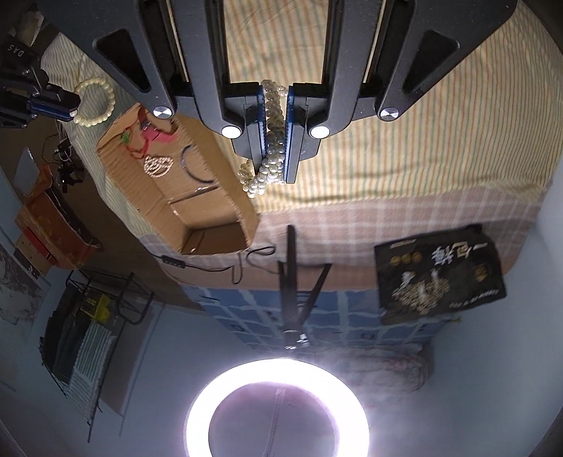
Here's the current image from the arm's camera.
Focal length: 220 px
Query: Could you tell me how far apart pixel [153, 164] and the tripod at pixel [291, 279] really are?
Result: 0.297m.
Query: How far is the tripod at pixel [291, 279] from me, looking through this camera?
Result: 0.361m.
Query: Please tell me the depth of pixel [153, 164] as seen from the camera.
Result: 0.311m.
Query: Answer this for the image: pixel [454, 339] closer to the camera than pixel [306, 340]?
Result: No.
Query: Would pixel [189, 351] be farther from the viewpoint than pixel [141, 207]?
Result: Yes.
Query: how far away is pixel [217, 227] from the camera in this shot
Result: 0.405m.
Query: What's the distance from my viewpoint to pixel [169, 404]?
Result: 1.206m.
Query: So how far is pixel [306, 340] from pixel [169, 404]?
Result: 1.784m.
